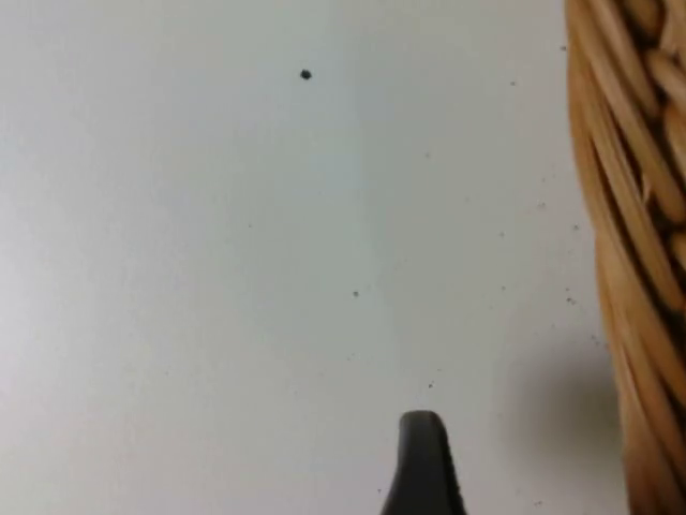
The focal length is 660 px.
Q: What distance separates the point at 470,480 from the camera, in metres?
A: 0.151 metres
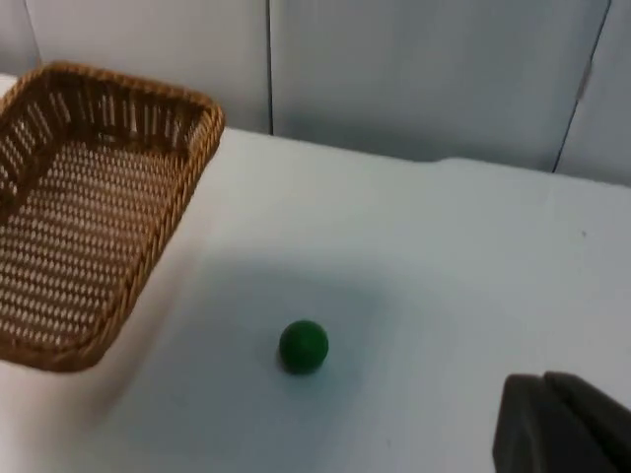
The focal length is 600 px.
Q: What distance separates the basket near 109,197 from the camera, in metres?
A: 0.595 metres
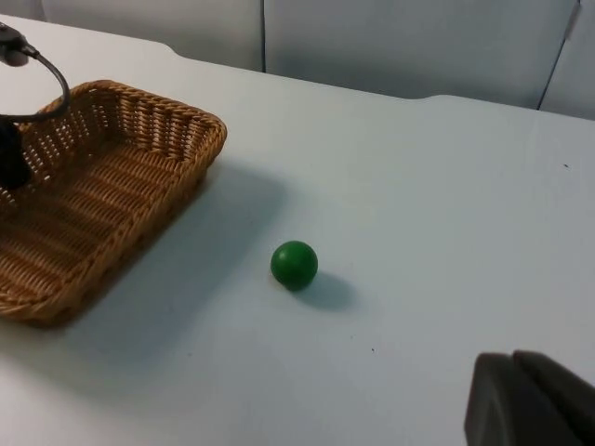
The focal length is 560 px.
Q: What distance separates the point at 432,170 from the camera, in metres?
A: 0.678 metres
